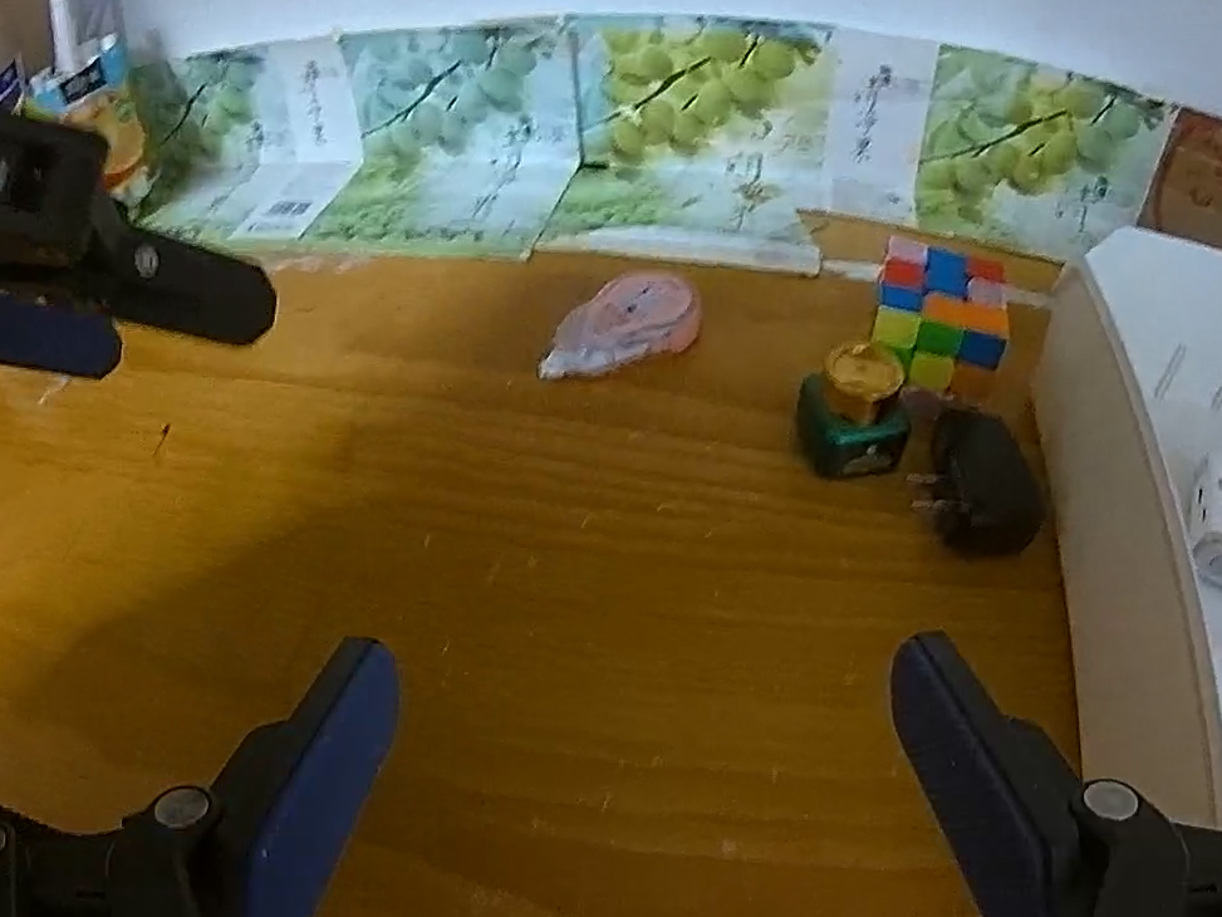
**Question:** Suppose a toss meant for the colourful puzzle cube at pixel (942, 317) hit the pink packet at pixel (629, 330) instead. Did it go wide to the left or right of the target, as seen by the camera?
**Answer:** left

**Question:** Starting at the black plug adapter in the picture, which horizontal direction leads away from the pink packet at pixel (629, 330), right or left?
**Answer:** right

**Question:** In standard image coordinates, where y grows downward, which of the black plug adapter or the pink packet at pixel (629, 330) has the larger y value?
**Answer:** the black plug adapter

